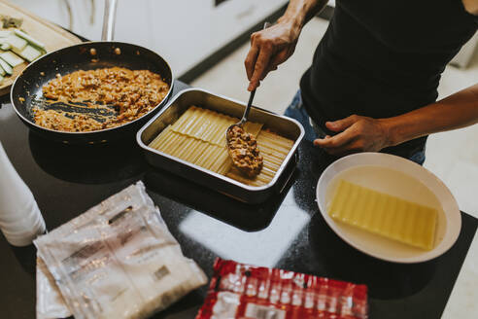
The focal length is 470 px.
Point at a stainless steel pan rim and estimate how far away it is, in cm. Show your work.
Position in the image: (208, 171)
Endpoints: (140, 128), (290, 159)
Span in the image = √((290 − 140)² + (159 − 128)²) = 153 px
Real span ≈ 25.0 cm
Distance = focal length × real span / span in the image = 470 × 25.0 / 153 = 76.8 cm
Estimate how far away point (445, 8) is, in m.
0.751
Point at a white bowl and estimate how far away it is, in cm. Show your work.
Position in the image: (398, 187)
Endpoints: (324, 171), (459, 233)
Span in the image = √((459 − 324)² + (233 − 171)²) = 149 px
Real span ≈ 24.1 cm
Distance = focal length × real span / span in the image = 470 × 24.1 / 149 = 76.0 cm
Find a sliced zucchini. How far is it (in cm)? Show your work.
Position in the image: (30, 40)
Endpoints: (15, 29), (46, 50)
Span in the image = √((46 − 15)² + (50 − 29)²) = 37 px
Real span ≈ 8.4 cm
Distance = focal length × real span / span in the image = 470 × 8.4 / 37 = 106.7 cm
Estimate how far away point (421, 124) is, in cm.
80.1
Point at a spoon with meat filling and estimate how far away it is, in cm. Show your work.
Position in the image: (245, 143)
Endpoints: (243, 172), (266, 22)
Span in the image = √((266 − 243)² + (172 − 22)²) = 152 px
Real span ≈ 25.6 cm
Distance = focal length × real span / span in the image = 470 × 25.6 / 152 = 79.2 cm
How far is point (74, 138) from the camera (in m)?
0.793
